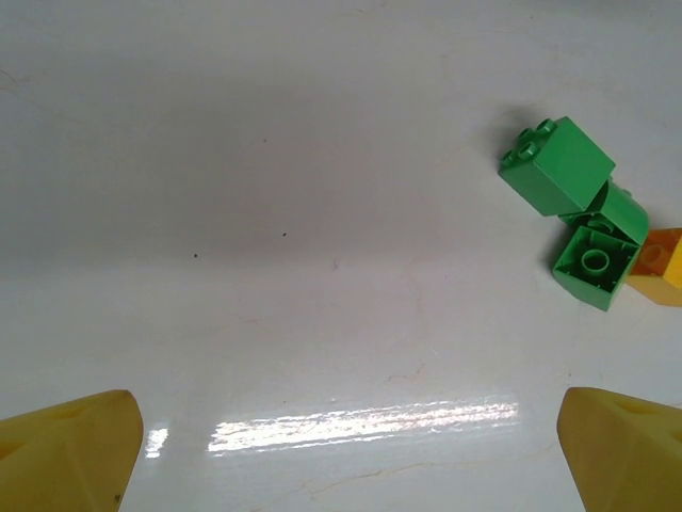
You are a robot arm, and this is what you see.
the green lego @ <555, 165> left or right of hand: right
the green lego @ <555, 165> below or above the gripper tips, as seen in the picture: above
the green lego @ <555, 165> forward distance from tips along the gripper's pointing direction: 138 millimeters
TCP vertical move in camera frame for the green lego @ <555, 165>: up
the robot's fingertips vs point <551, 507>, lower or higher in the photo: higher
